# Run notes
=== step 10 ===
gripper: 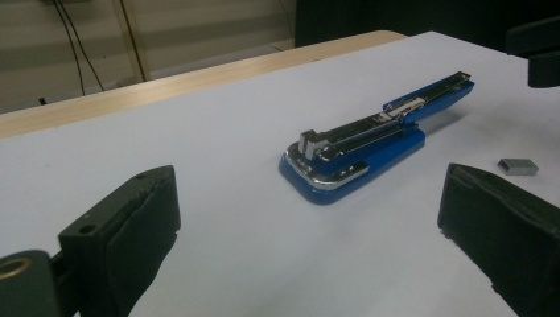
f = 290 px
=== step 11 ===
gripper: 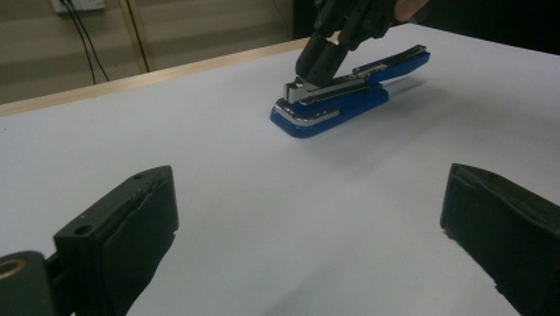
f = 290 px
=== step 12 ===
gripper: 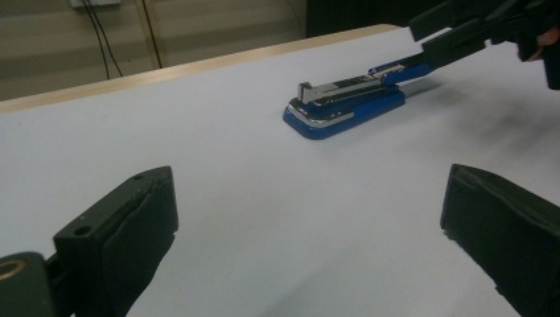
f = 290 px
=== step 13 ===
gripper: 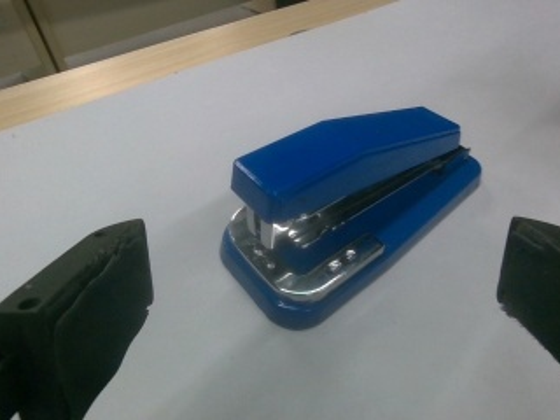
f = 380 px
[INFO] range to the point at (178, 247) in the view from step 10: 17 cm
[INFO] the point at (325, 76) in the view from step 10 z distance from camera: 36 cm
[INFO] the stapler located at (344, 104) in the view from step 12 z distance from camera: 28 cm
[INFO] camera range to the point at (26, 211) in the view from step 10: 19 cm
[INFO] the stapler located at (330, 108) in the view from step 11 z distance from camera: 28 cm
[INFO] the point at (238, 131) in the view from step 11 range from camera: 28 cm
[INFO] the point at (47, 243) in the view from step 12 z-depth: 17 cm
